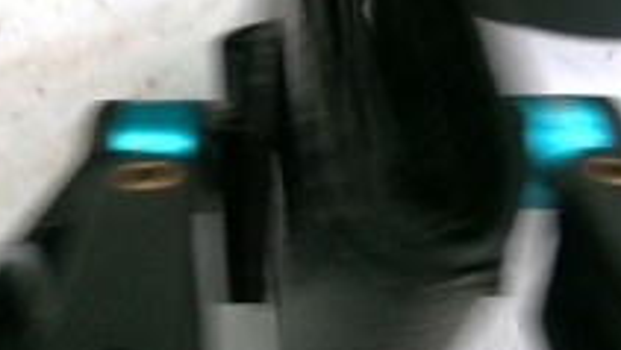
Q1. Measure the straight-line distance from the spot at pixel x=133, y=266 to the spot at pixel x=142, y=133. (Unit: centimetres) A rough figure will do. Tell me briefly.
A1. 3 cm

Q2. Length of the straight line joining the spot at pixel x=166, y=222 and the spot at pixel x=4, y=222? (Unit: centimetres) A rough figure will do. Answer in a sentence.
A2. They're about 10 cm apart.

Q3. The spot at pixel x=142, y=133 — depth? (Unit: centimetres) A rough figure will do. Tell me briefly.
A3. 9 cm from the camera.

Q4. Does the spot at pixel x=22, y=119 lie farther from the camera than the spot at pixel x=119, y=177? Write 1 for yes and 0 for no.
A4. 1

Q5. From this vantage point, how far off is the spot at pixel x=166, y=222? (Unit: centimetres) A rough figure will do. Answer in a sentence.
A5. That's 7 cm.

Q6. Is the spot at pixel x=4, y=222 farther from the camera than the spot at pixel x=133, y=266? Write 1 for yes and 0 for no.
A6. 1

